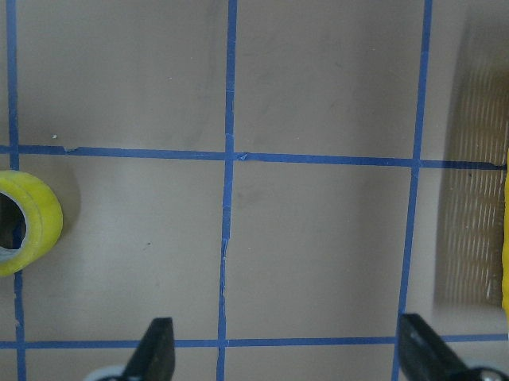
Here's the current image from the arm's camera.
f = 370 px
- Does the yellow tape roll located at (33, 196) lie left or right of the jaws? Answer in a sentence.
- Pretty sure it's left.
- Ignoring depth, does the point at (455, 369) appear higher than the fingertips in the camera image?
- No.
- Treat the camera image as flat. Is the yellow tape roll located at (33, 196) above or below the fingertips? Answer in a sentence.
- In the camera image, the yellow tape roll located at (33, 196) is above the fingertips.
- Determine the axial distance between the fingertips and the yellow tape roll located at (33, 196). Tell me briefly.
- Estimated 23.1 cm.
